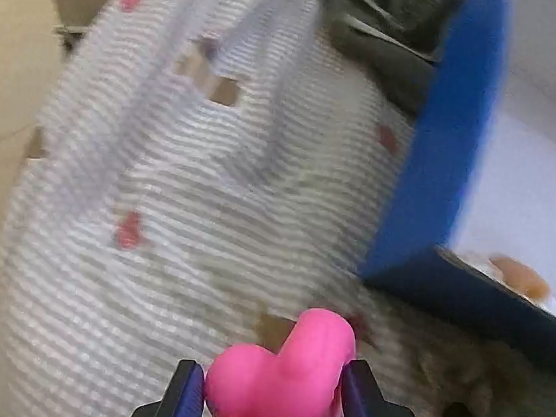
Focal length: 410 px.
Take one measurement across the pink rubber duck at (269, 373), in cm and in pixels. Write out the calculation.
True span: about 3.7 cm
Edge pixels: (215, 358), (339, 394)
Apparent span = sqrt((339 - 215)^2 + (394 - 358)^2) = 129 px
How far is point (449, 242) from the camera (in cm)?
12.9
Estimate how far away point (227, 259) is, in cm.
22.5
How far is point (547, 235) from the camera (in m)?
0.251
